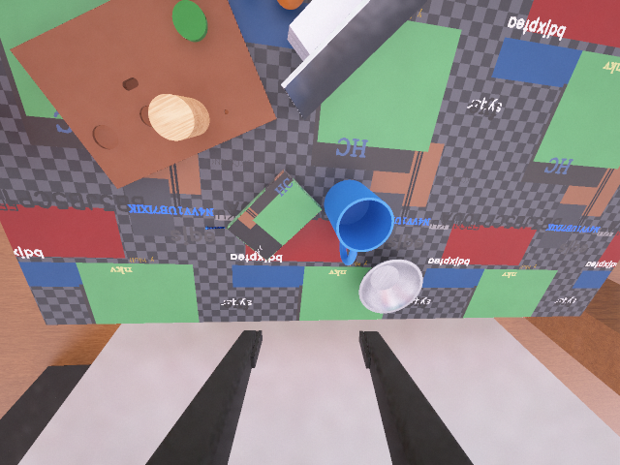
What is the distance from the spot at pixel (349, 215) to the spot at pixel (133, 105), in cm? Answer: 29.2
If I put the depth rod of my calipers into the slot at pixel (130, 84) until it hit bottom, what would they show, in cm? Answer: 0.7
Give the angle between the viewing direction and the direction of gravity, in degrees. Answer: 26
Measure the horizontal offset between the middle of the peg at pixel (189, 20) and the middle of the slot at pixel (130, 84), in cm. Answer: 9.0
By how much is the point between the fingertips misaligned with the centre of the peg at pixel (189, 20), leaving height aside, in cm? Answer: 18.7
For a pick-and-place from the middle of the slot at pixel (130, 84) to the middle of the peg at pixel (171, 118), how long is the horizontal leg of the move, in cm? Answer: 6.5
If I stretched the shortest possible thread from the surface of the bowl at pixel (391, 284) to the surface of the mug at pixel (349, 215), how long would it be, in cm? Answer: 5.1
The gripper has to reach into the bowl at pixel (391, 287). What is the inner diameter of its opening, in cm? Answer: 9.7
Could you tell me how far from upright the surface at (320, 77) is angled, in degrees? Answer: 34
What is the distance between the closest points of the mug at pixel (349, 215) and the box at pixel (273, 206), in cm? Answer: 0.5
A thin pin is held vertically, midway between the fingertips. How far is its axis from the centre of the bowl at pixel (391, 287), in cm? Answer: 23.3
